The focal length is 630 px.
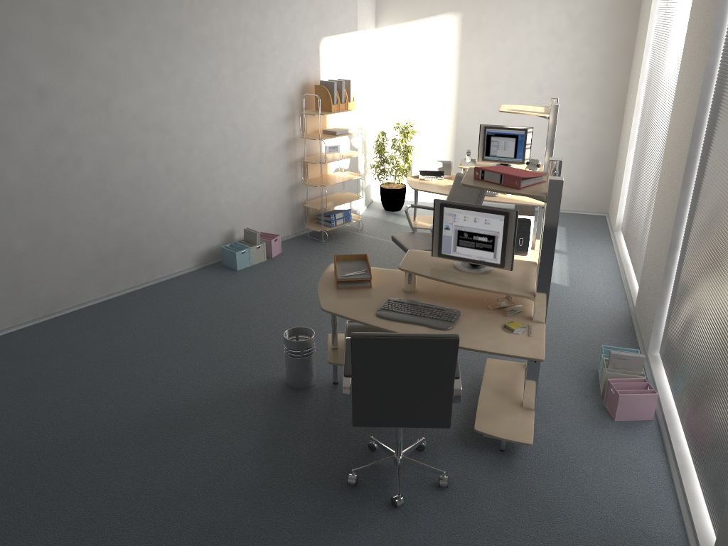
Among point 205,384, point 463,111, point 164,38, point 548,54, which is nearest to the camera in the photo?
point 205,384

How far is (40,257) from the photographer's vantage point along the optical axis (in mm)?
5079

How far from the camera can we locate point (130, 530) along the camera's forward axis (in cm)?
313

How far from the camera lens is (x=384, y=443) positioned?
3755 mm

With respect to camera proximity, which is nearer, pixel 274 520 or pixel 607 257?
pixel 274 520

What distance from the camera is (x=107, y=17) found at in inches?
196

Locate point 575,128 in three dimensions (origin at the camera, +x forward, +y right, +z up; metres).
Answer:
(7.56, 2.53, 1.73)

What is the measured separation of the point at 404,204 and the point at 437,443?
16.1ft

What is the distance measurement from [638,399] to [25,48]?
4.87m

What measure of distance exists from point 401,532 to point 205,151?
4.11 meters

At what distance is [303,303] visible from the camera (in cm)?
551

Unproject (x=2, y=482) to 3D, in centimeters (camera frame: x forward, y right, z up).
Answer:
(345, -198, -114)

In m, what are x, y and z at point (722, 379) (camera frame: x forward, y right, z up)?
(3.12, 1.77, -0.53)

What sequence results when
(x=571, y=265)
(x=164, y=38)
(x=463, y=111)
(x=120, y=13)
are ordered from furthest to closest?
(x=463, y=111) > (x=571, y=265) > (x=164, y=38) > (x=120, y=13)

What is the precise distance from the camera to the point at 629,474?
350cm

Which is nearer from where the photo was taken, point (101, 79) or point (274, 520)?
point (274, 520)

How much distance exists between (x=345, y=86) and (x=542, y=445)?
4.42 metres

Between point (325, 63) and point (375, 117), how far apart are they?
4.87 feet

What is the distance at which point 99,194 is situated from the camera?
5306mm

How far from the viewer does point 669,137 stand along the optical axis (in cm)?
467

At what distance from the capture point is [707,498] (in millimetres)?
3149

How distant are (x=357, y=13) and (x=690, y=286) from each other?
4.72 meters

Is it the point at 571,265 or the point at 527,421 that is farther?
the point at 571,265
